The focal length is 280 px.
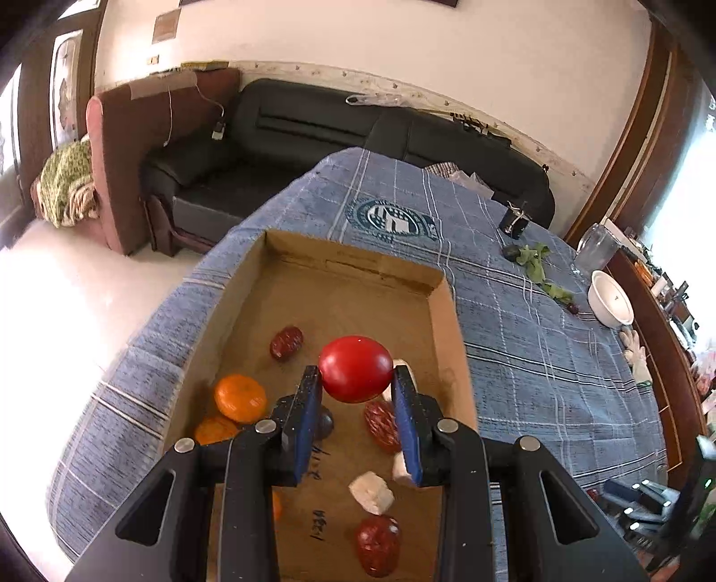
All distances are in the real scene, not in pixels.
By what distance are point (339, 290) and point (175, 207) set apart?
1.119 m

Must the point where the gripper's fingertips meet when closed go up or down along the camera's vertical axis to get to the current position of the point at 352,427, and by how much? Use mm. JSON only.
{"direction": "down", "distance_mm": 60}

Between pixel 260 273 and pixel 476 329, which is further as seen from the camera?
pixel 476 329

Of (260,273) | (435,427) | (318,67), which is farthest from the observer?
(318,67)

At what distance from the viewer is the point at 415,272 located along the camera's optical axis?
0.299 m

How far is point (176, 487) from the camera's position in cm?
4.5

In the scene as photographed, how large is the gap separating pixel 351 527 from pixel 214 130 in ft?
5.459

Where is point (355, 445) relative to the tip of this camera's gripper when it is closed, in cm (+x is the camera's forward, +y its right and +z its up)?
(5.3, -0.1, -7.1)

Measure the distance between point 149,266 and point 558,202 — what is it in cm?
237.3

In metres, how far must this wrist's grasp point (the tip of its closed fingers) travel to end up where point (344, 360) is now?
0.028

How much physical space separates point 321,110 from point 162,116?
804 millimetres

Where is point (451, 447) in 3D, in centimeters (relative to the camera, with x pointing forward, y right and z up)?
(6.5, 2.6, -4.0)

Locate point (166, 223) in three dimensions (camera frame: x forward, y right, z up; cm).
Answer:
(106.6, -92.7, 38.3)

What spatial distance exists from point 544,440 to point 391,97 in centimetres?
144.6

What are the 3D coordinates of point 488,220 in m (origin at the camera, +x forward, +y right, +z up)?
(0.549, 0.295, 0.181)

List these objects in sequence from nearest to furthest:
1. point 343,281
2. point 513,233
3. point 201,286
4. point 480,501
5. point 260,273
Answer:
point 480,501, point 201,286, point 260,273, point 343,281, point 513,233

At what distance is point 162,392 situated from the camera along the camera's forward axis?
0.162 metres

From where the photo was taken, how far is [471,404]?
19.4 cm

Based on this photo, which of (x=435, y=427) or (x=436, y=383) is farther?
(x=436, y=383)

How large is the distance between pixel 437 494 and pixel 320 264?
0.818 ft

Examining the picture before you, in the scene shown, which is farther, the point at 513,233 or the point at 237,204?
the point at 237,204

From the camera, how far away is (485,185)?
996 mm

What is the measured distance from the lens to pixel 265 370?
206mm

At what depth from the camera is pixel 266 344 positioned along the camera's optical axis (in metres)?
0.222

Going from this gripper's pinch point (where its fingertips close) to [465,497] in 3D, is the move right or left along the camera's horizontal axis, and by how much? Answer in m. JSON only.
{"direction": "right", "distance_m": 0.024}

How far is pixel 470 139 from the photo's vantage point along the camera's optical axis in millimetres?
1108

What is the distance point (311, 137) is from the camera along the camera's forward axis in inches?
47.34
